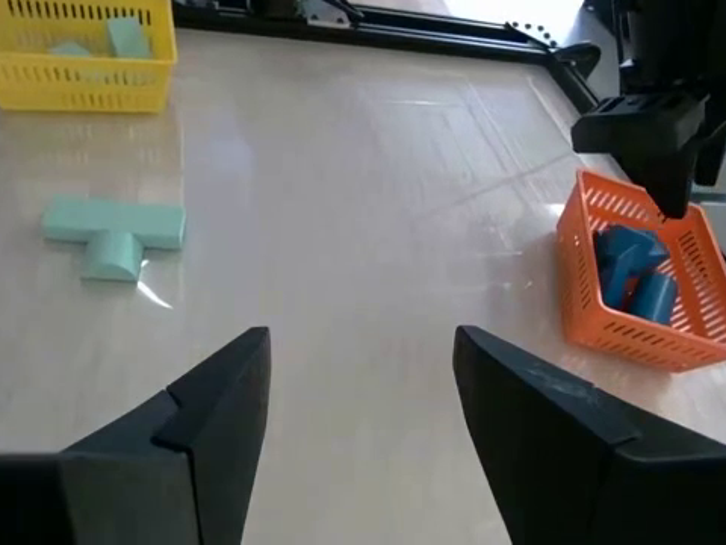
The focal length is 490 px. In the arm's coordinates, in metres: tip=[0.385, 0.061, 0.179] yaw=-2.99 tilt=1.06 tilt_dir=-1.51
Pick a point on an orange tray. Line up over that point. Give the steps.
Orange tray: pixel (705, 338)
Where the gripper would land: (292, 534)
Gap right in the picture ≈ 0.289 m
Gap up in the picture ≈ 0.130 m
Picture right, in the arm's axes = (cos(yaw), sin(yaw)) = (cos(-2.99), sin(-2.99)) = (-0.989, -0.151)
Picture up, in the arm's axes = (-sin(yaw), cos(yaw)) = (0.151, -0.989)
Move = gap right * picture right + gap up * picture up = 0.289 * (-0.989, -0.151) + 0.130 * (0.151, -0.989) = (-0.266, -0.172) m
Goal = tip + move = (0.385, 0.061) + (-0.266, -0.172) = (0.119, -0.111) m
Distance to move = sqrt((-0.266)^2 + (-0.172)^2) = 0.317 m
Lined up before the move (within 0.02 m)? 0.317 >= 0.02, so no
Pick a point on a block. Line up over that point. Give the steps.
Block: pixel (127, 38)
Where the gripper would land: (292, 534)
Gap right in the picture ≈ -0.171 m
Gap up in the picture ≈ 0.378 m
Picture right, in the arm's axes = (cos(yaw), sin(yaw)) = (cos(-2.99), sin(-2.99)) = (-0.989, -0.151)
Picture up, in the arm's axes = (-sin(yaw), cos(yaw)) = (0.151, -0.989)
Move = gap right * picture right + gap up * picture up = -0.171 * (-0.989, -0.151) + 0.378 * (0.151, -0.989) = (0.226, -0.348) m
Goal = tip + move = (0.385, 0.061) + (0.226, -0.348) = (0.611, -0.287) m
Distance to move = sqrt(0.226^2 + (-0.348)^2) = 0.415 m
Lined up before the move (within 0.02 m)? 0.415 >= 0.02, so no
